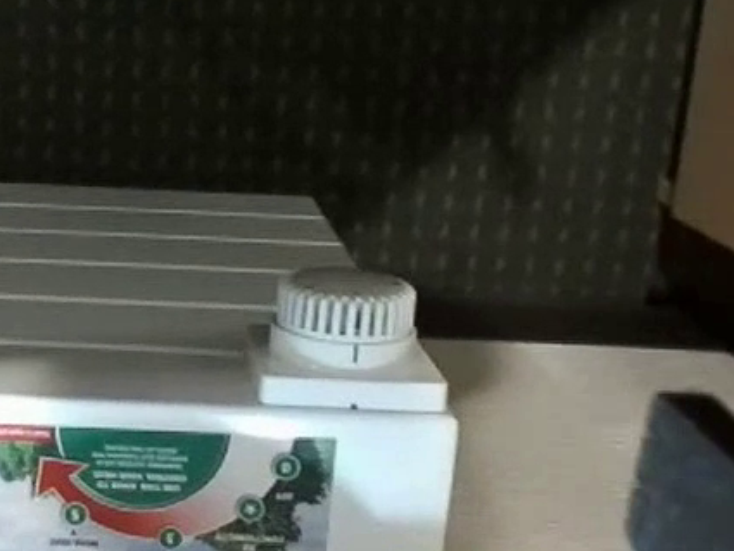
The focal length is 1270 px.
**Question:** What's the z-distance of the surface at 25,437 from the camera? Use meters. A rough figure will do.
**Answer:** I'd say 0.53 meters.

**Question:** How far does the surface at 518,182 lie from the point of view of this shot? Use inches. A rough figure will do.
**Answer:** Roughly 42 inches from the viewpoint.

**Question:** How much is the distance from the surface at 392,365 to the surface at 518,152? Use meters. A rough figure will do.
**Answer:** About 0.53 meters apart.

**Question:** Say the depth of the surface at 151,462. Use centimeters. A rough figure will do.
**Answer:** It's roughly 54 centimeters from the lens.

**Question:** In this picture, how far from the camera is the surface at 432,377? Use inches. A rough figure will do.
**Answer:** Estimated at 22 inches.

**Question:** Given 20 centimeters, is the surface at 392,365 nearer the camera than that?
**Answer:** no

